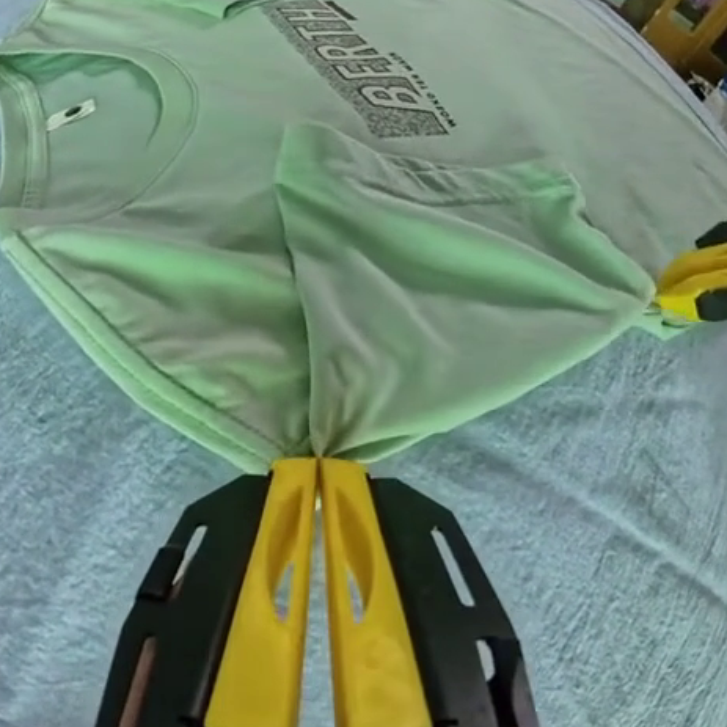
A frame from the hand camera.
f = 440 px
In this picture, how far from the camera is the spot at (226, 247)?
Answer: Roughly 0.229 m.
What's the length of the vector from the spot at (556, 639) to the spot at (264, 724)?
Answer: Roughly 0.225 m.
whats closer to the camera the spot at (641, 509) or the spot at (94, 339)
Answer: The spot at (94, 339).
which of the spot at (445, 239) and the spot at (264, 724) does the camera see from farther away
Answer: The spot at (445, 239).
